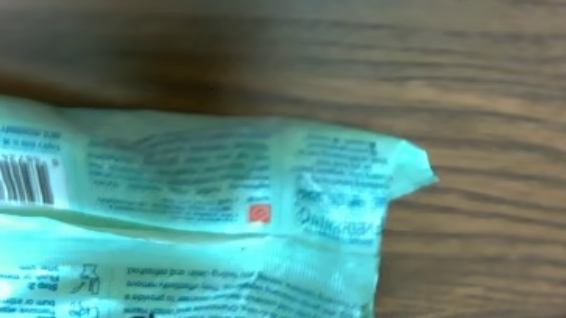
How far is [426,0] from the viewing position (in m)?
0.14

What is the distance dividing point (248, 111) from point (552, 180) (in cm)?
9.8

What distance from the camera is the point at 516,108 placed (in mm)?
148

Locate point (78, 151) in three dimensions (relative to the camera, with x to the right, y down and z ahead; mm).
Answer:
(-45, -2, 113)

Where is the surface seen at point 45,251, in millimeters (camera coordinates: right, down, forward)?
(-53, 21, 114)

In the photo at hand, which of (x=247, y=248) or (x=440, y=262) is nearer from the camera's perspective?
(x=247, y=248)

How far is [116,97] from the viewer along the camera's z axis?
12.9 centimetres

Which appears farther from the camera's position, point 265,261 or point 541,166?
point 541,166

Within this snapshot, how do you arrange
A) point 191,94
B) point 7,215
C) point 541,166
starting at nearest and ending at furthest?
point 7,215
point 191,94
point 541,166

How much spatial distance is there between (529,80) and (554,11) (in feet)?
0.07

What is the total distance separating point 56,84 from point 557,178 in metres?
0.15

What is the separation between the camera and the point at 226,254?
121 millimetres

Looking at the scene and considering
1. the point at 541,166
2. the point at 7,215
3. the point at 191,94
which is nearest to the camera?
the point at 7,215

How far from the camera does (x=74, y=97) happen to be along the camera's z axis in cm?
12.8

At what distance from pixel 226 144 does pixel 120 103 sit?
0.03 metres

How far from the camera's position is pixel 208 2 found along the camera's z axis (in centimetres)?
12.7

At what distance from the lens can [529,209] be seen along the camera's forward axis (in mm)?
158

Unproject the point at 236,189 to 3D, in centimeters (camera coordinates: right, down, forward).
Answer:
(-1.1, 0.7, 11.7)

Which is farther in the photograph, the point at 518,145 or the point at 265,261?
the point at 518,145

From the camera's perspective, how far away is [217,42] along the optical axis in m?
0.13

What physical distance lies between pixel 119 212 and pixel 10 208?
2.3cm

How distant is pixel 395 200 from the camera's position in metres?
0.15

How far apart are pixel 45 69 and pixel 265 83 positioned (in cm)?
5.5
